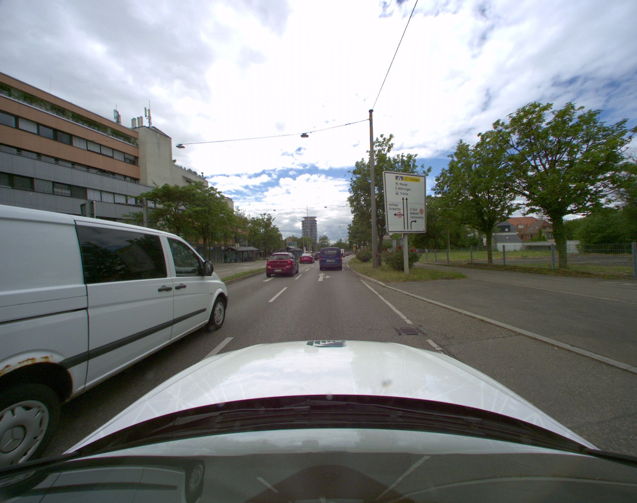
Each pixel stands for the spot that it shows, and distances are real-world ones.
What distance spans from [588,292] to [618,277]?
3.28 m

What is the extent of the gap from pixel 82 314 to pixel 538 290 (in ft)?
31.8

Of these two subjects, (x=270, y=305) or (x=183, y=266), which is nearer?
(x=183, y=266)

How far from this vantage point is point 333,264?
18971mm

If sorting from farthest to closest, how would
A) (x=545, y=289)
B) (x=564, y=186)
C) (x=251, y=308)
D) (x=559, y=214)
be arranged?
(x=559, y=214), (x=564, y=186), (x=545, y=289), (x=251, y=308)

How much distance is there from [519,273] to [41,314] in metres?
14.2

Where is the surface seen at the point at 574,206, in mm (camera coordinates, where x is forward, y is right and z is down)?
(11008, 11599, -1993)

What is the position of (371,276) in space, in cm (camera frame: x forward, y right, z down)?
(1214, 245, 133)

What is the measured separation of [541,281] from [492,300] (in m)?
3.80

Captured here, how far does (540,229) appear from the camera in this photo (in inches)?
2841

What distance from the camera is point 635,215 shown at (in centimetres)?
2340

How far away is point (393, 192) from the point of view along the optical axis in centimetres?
1178

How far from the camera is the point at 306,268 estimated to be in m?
22.0

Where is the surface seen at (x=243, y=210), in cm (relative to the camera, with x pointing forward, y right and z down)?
(6160, -2045, -1001)

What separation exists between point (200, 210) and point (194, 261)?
33.1 m

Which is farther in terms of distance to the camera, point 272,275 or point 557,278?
point 272,275

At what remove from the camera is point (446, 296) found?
6984 mm

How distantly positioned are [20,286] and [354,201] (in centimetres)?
1919

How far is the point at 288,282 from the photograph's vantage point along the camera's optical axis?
11.9 metres

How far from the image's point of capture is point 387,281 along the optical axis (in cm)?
1027

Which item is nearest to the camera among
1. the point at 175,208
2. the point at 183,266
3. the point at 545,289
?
the point at 183,266

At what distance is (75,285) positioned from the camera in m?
1.95

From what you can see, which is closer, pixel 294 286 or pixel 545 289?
pixel 545 289
